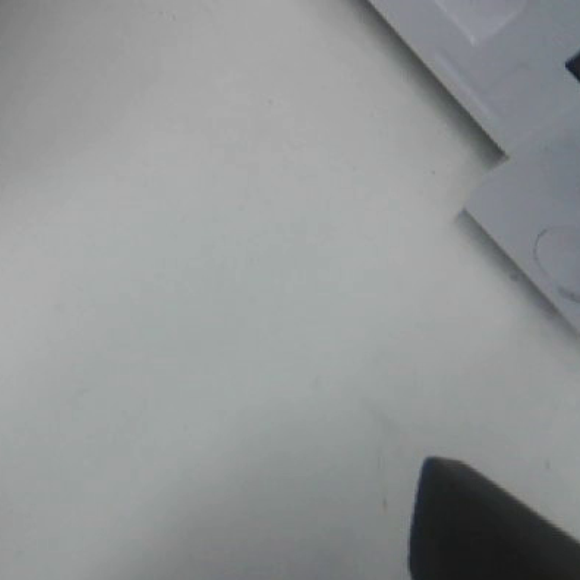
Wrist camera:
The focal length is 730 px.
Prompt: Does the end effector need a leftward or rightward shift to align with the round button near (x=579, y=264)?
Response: right

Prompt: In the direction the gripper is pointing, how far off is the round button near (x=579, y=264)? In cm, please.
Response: 17.1 centimetres

